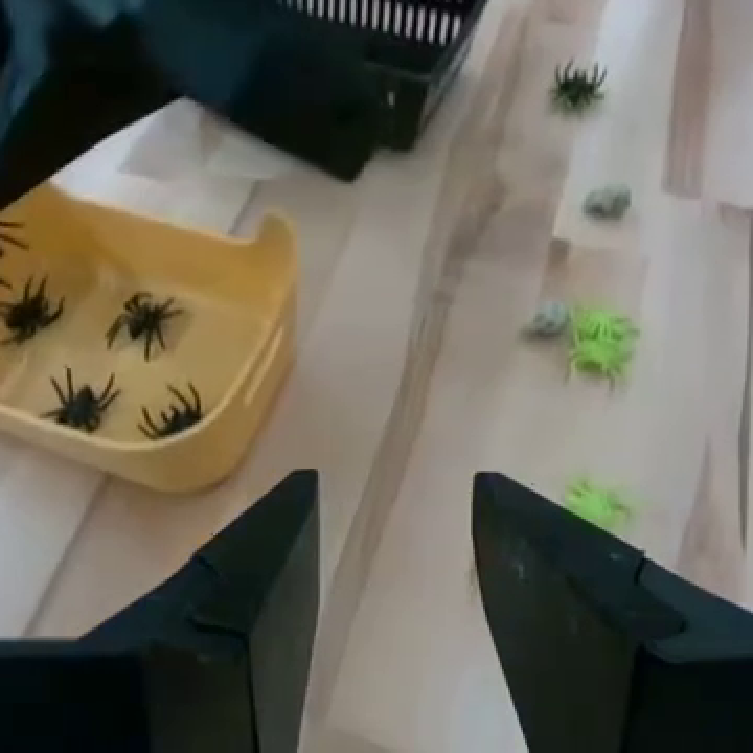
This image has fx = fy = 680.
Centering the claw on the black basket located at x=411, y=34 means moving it 3 cm to the right and 11 cm up.
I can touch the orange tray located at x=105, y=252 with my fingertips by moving 11 cm to the left, 1 cm up and 20 cm forward.
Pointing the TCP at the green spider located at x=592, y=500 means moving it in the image down.
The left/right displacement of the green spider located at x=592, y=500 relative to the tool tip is 8 cm to the right.
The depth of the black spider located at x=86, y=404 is 27 cm.
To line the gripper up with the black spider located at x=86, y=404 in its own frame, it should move 11 cm to the left and 4 cm down.
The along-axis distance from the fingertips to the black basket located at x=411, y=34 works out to 33 cm.
